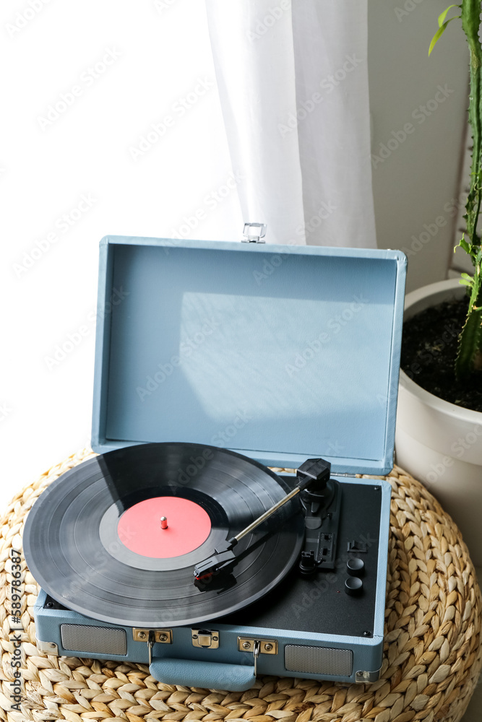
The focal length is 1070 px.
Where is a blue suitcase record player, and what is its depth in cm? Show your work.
Pixel: (212, 459)
Edges: (179, 683), (280, 246)
Size in the image = √((280 − 179)² + (683 − 246)²) = 449 px
Physical size ≈ 50.6 cm
Distance = focal length × physical size / size in the image = 1070 × 50.6 / 449 = 120.6 cm
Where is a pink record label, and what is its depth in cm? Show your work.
Pixel: (159, 537)
Edges: (117, 531), (210, 523)
Size in the image = √((210 − 117)² + (531 − 523)²) = 93 px
Physical size ≈ 10.1 cm
Distance = focal length × physical size / size in the image = 1070 × 10.1 / 93 = 116.2 cm
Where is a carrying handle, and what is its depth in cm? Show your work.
Pixel: (203, 673)
Edges: (149, 668), (255, 679)
Size in the image = √((255 − 149)² + (679 − 668)²) = 107 px
Physical size ≈ 10.6 cm
Distance = focal length × physical size / size in the image = 1070 × 10.6 / 107 = 106.0 cm
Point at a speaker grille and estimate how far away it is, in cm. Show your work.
Pixel: (319, 660)
Edges: (285, 656), (353, 663)
Size in the image = √((353 − 285)² + (663 − 656)²) = 68 px
Physical size ≈ 6.7 cm
Distance = focal length × physical size / size in the image = 1070 × 6.7 / 68 = 105.4 cm
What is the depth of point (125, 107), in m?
1.33
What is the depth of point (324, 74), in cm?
140.2
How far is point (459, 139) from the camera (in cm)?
170.5
